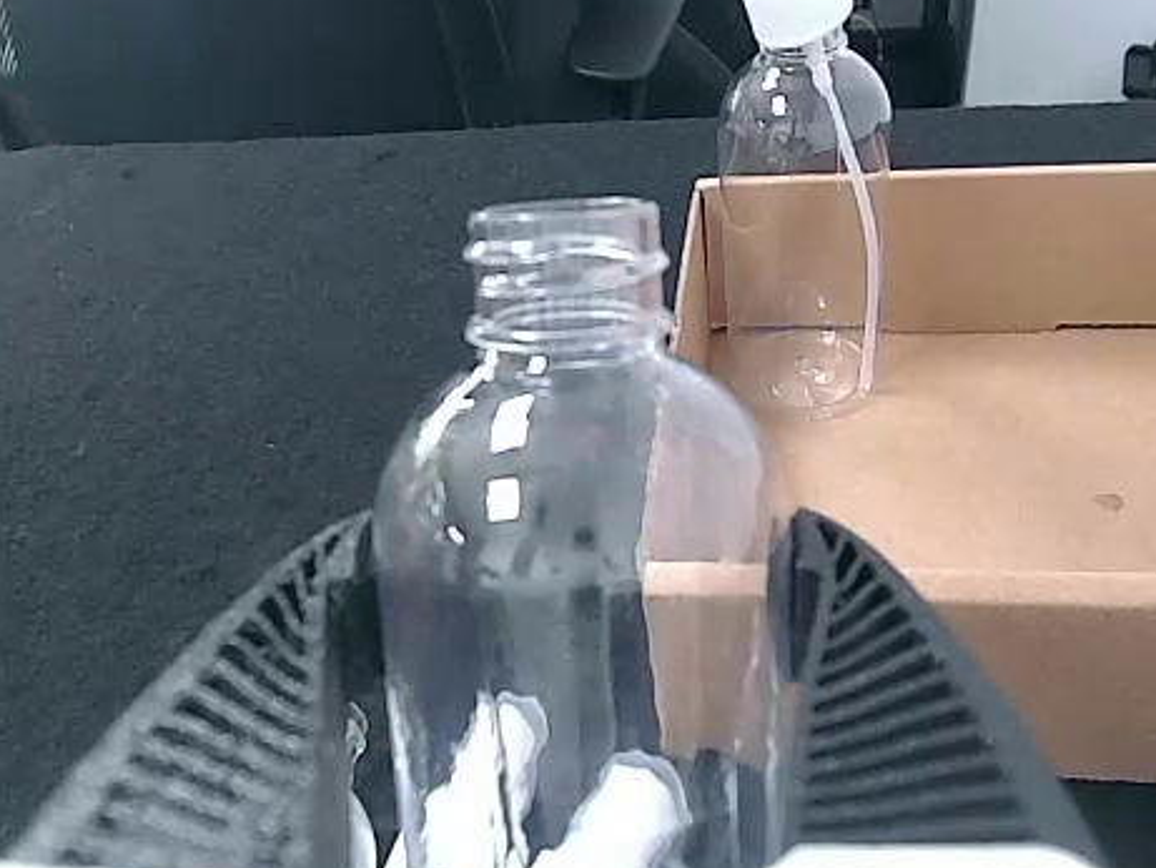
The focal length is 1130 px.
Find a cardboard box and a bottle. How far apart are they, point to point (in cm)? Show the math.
Cardboard box: pixel (1122, 450), depth ≈ 29.5 cm
Bottle: pixel (808, 104), depth ≈ 27.6 cm
Offset in the image plane ≈ 12.1 cm
Depth offset = 29.5 − 27.6 = 1.9 cm
Straight-line distance = √(offset in the image plane² + depth offset²) = √(12.1² + 1.9²) = 12.2 cm
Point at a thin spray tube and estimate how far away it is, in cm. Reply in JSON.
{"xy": [813, 48], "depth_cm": 27.0}
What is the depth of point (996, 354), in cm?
33.2
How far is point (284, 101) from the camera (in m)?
0.815
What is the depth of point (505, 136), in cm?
49.5
